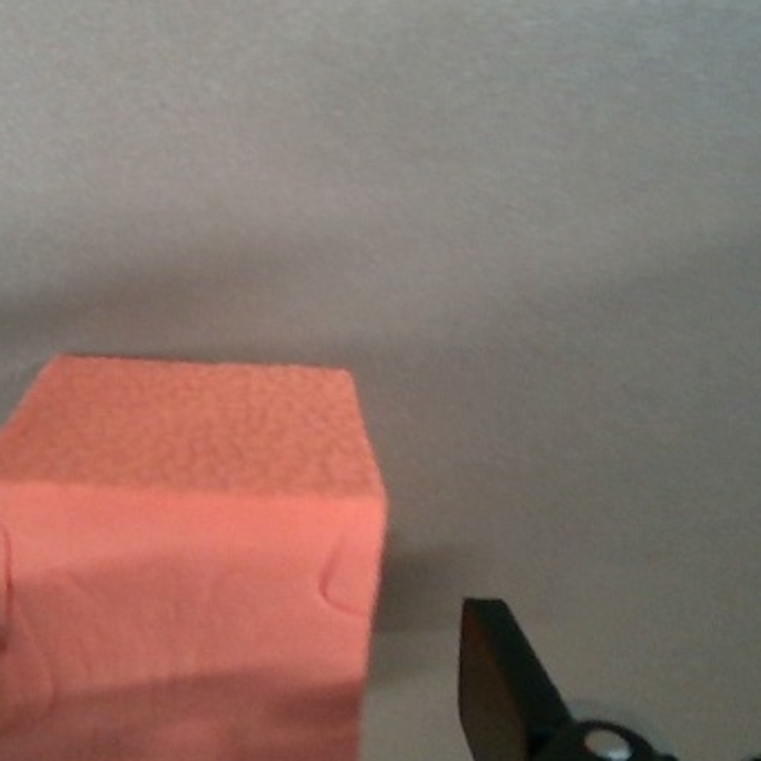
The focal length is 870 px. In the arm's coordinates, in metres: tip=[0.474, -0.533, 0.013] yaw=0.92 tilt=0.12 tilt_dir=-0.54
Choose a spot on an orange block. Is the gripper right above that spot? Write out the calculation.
Orange block: pixel (177, 623)
Where the gripper would land: (207, 646)
Error right in the picture ≈ -0.001 m
Error up in the picture ≈ 0.028 m
Picture right, in the arm's axes = (cos(yaw), sin(yaw)) = (cos(0.92), sin(0.92)) = (0.606, 0.796)
Picture up, in the arm's axes = (-sin(yaw), cos(yaw)) = (-0.796, 0.606)
Move = error right * picture right + error up * picture up = -0.001 * (0.606, 0.796) + 0.028 * (-0.796, 0.606) = (-0.023, 0.016) m
Target = tip + move = (0.474, -0.533) + (-0.023, 0.016) = (0.451, -0.517) m
Distance to move = sqrt((-0.023)^2 + 0.016^2) = 0.028 m
Lined up (within 0.02 m)? 0.028 >= 0.02, so no
